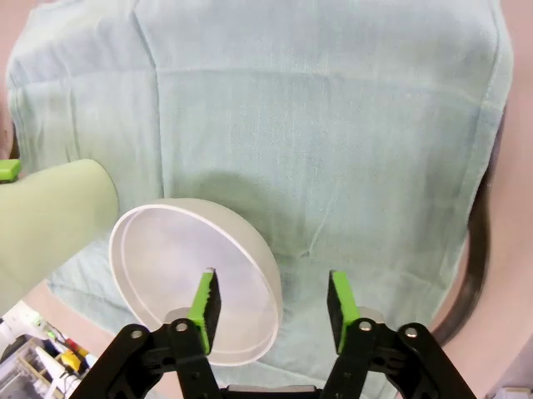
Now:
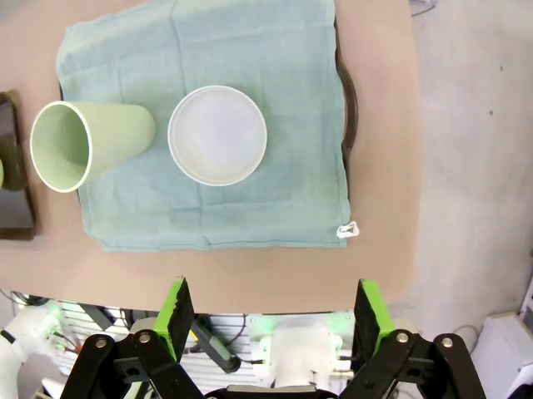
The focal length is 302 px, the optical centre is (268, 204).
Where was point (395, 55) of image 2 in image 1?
out of view
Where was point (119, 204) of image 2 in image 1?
[83, 277]
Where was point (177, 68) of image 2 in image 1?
[150, 115]
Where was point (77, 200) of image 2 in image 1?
hidden
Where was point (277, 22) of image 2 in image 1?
[369, 57]
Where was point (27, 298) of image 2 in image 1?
hidden
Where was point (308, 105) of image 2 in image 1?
[387, 256]
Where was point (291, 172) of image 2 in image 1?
[321, 342]
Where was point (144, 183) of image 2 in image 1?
[108, 269]
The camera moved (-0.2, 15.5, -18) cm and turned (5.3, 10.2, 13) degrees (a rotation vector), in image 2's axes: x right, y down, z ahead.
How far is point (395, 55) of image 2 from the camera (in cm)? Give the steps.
In image 1: out of view, so can't triangulate
Estimated depth ≈ 33.2 cm
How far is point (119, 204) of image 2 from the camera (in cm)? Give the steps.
In image 1: (83, 277)
Lens distortion: too large to triangulate
Estimated depth ≈ 41.5 cm
